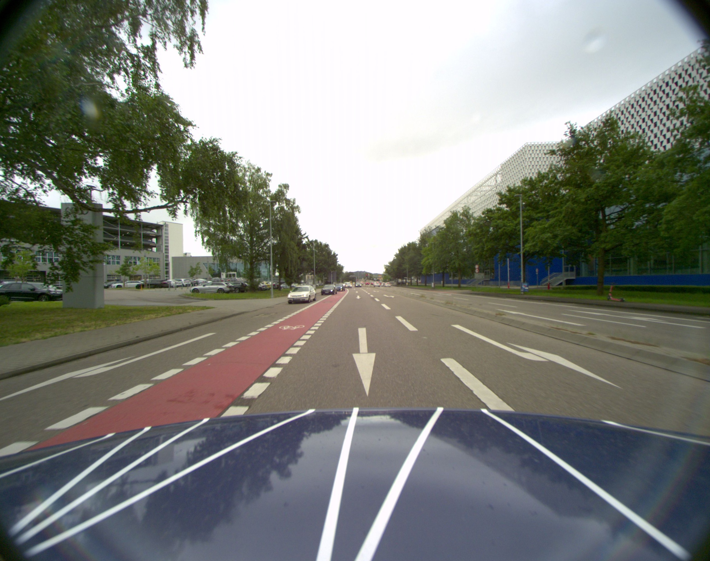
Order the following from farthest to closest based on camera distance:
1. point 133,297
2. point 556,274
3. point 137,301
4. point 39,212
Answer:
1. point 556,274
2. point 133,297
3. point 137,301
4. point 39,212

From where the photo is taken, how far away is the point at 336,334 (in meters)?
8.00

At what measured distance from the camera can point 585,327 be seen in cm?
837

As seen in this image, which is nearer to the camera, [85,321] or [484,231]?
[85,321]

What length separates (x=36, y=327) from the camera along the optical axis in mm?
8895

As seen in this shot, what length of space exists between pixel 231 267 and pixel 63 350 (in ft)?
74.0

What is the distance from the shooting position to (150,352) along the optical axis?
6.62 meters

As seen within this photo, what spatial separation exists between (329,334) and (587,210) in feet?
80.6

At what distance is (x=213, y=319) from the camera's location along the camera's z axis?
11.7 metres

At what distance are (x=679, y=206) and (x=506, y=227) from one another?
14.7m

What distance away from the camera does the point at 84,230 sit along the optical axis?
11257mm

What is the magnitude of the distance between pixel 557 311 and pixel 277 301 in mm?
20330

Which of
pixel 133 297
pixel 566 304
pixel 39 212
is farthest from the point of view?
pixel 133 297

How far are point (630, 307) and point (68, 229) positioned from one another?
28.6 meters

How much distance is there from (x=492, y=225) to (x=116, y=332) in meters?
32.2

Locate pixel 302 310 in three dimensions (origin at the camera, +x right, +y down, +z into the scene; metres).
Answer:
(-3.32, 1.68, 15.28)

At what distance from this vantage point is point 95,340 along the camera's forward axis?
7.58 metres

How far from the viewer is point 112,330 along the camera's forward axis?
9.08m

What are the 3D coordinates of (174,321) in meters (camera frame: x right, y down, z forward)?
(-8.11, 1.68, 11.09)

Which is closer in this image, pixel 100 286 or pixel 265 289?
pixel 100 286

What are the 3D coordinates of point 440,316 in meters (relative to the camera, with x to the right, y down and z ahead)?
(3.74, 1.47, 11.04)

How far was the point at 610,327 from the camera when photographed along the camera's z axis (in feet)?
27.6

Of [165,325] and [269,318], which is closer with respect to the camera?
[165,325]
